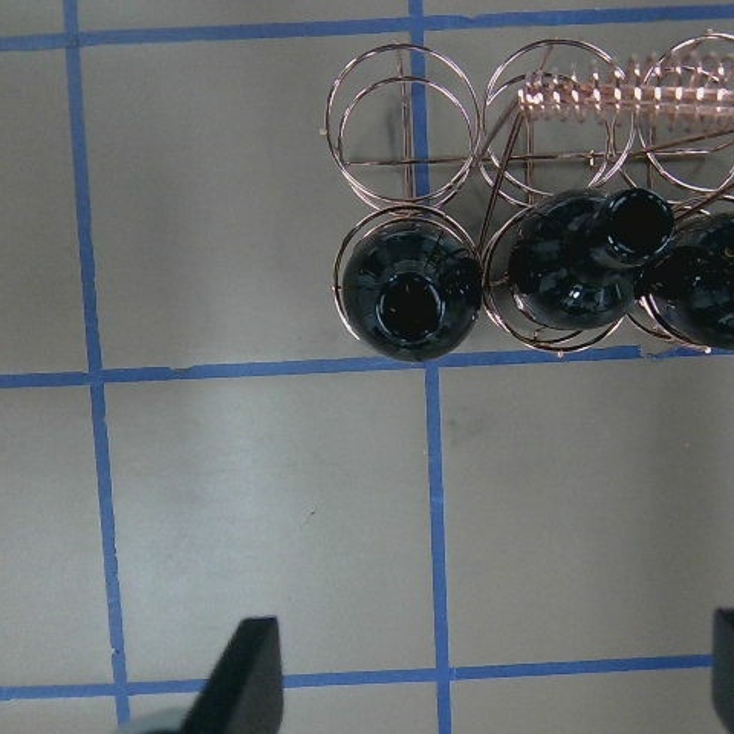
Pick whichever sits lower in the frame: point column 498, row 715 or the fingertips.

Point column 498, row 715.

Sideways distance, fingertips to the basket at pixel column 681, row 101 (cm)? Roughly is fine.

5 centimetres to the right.

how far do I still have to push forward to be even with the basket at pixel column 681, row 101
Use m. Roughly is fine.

About 0.03 metres.

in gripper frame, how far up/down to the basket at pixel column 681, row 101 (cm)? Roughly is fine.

13 centimetres up.

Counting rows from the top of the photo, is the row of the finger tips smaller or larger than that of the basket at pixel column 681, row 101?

Larger.

